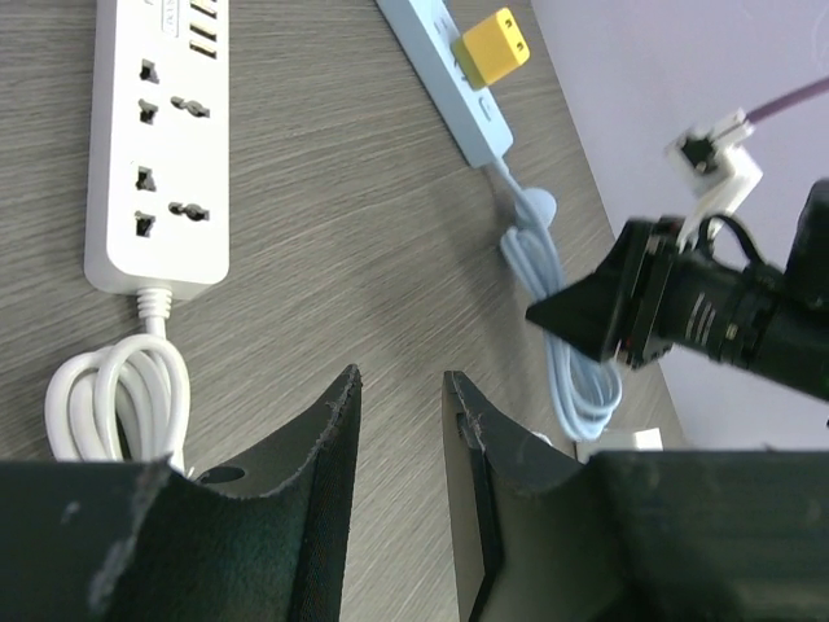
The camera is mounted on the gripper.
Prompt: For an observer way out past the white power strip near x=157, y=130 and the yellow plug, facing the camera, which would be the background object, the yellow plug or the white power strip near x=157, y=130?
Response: the white power strip

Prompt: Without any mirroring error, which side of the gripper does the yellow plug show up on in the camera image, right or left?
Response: right

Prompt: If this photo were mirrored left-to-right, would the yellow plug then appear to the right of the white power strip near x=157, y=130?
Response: no

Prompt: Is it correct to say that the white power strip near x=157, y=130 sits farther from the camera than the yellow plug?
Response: no

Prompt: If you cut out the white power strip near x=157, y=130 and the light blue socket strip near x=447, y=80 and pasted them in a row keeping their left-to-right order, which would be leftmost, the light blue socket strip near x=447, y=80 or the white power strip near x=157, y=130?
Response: the white power strip

